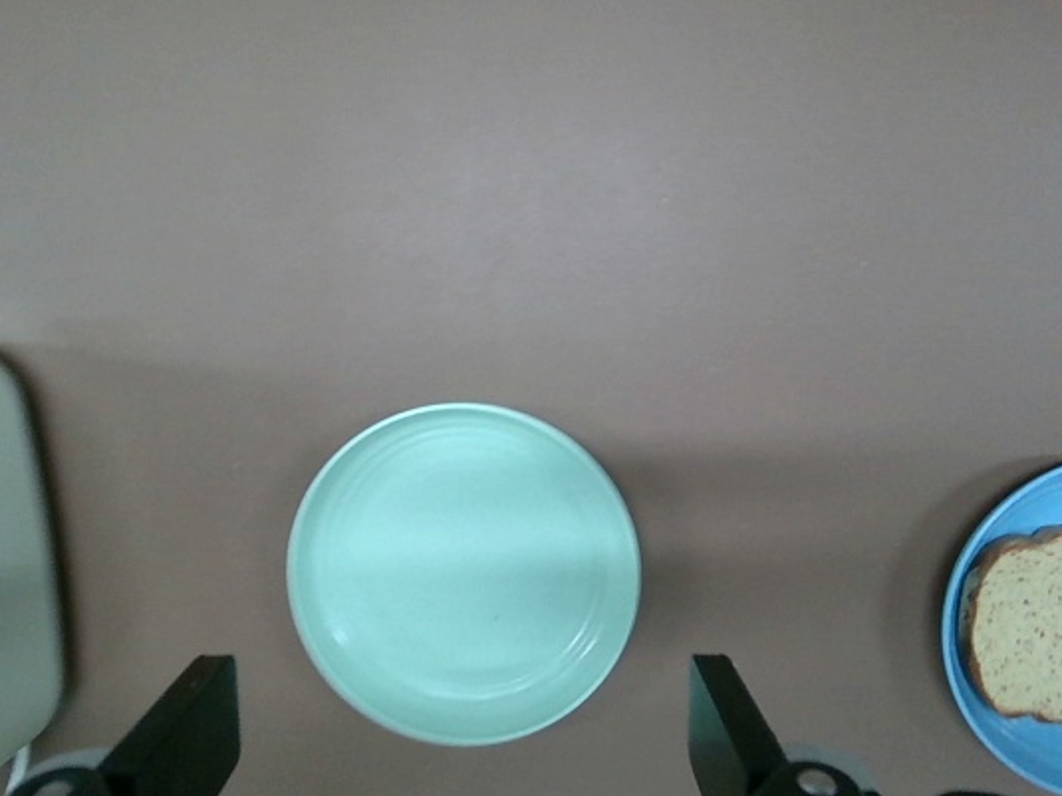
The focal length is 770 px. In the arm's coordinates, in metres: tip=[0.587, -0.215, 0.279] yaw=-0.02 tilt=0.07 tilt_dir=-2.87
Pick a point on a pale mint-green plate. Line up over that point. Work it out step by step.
Pale mint-green plate: at (465, 560)
Spot straight below the gripper: (528, 440)
Offset right in the picture: about -0.039 m
Offset up in the picture: about -0.073 m
Picture right, in the arm's axes = (cos(yaw), sin(yaw)) = (cos(-0.02), sin(-0.02)) = (1.000, -0.020)
Picture up, in the arm's axes = (-sin(yaw), cos(yaw)) = (0.020, 1.000)
Move = offset right * picture right + offset up * picture up = -0.039 * (1.000, -0.020) + (-0.073) * (0.020, 1.000) = (-0.040, -0.072) m
Goal = tip + move = (0.587, -0.215) + (-0.040, -0.072) = (0.547, -0.287) m
Distance to move = sqrt((-0.040)^2 + (-0.072)^2) = 0.082 m
Lined up before moving (within 0.02 m)? 0.082 >= 0.02, so no
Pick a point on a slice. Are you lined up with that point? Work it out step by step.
Slice: at (1053, 630)
Spot straight below the gripper: (528, 440)
Offset right in the picture: about 0.290 m
Offset up in the picture: about -0.107 m
Picture right, in the arm's axes = (cos(yaw), sin(yaw)) = (cos(-0.02), sin(-0.02)) = (1.000, -0.020)
Picture up, in the arm's axes = (-sin(yaw), cos(yaw)) = (0.020, 1.000)
Move = offset right * picture right + offset up * picture up = 0.290 * (1.000, -0.020) + (-0.107) * (0.020, 1.000) = (0.288, -0.113) m
Goal = tip + move = (0.587, -0.215) + (0.288, -0.113) = (0.875, -0.328) m
Distance to move = sqrt(0.288^2 + (-0.113)^2) = 0.309 m
Lined up (within 0.02 m)? 0.309 >= 0.02, so no
